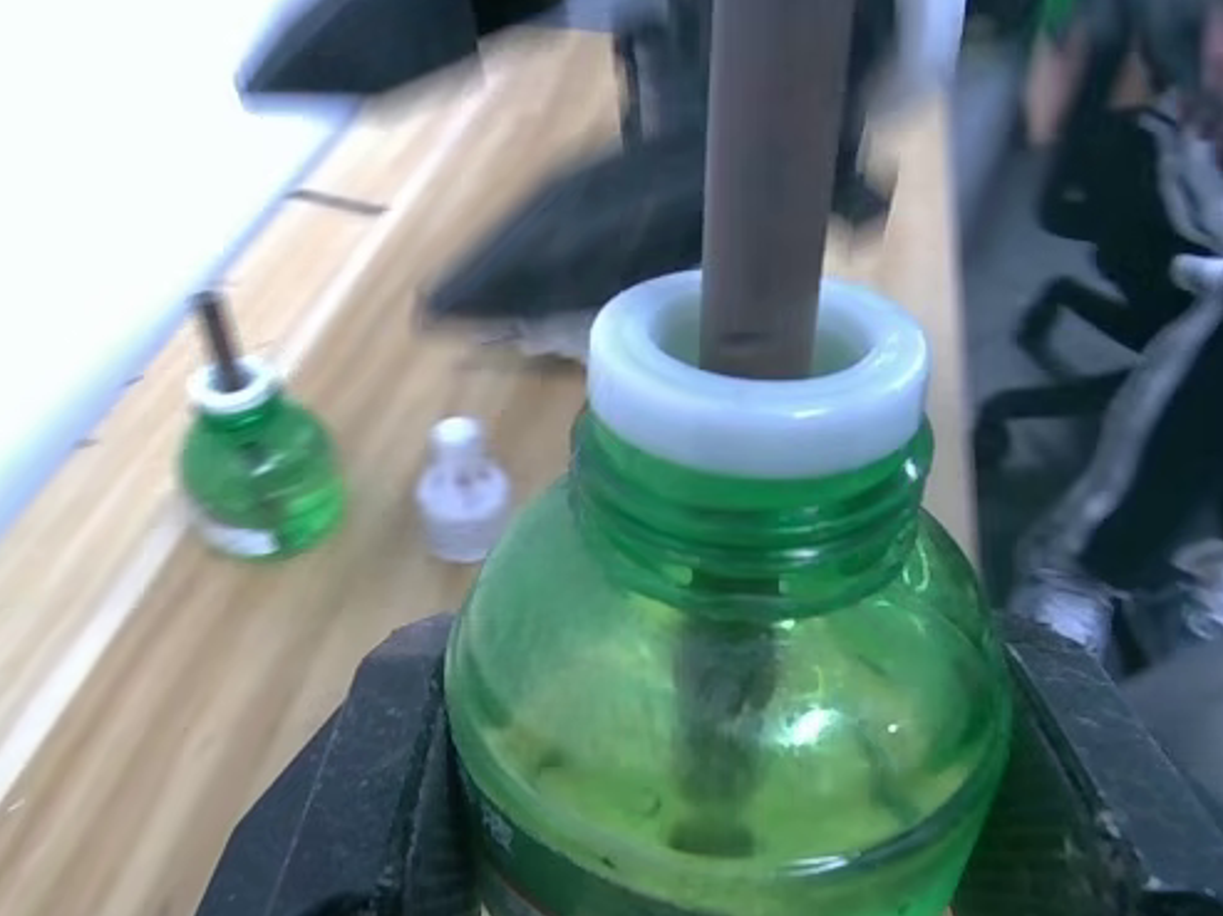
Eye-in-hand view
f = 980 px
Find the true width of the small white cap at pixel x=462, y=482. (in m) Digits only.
0.027

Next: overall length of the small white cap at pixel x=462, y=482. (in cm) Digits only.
4.3

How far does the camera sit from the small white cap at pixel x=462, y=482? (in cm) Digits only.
27.4

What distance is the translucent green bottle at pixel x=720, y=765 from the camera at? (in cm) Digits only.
6.3

